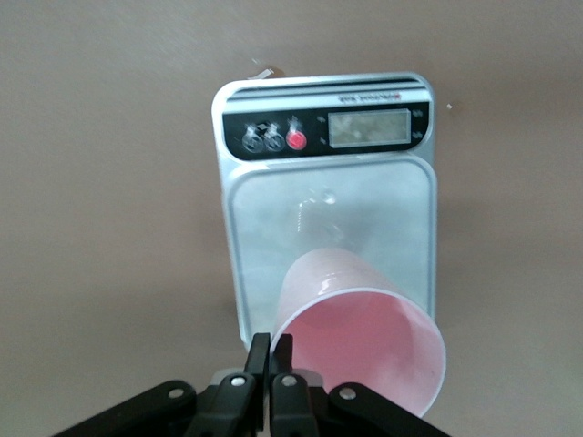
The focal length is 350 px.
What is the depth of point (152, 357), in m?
0.30
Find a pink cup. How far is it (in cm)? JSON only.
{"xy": [359, 332], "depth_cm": 20.4}
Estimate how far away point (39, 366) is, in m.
0.30
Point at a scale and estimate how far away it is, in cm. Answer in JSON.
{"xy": [326, 157], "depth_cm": 23.7}
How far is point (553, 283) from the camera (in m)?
0.30
